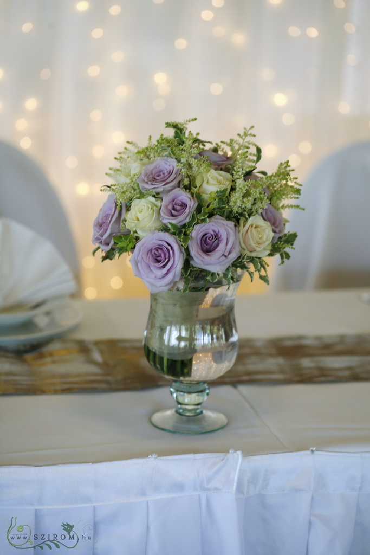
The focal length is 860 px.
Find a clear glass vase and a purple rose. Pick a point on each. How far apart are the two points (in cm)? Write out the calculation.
Clear glass vase: at (191, 350), depth ≈ 79.9 cm
Purple rose: at (158, 260), depth ≈ 73.9 cm
Difference in the image plane ≈ 8.7 cm
Depth difference = 79.9 − 73.9 = 6.0 cm
Straight-line distance = √(difference in the image plane² + depth difference²) = √(8.7² + 6.0²) = 10.6 cm
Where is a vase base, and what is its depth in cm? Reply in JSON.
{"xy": [188, 421], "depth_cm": 82.1}
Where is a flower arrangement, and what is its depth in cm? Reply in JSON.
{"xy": [195, 210], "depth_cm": 74.8}
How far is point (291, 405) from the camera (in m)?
0.877
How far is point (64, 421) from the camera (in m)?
0.821
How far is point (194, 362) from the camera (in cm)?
80.2
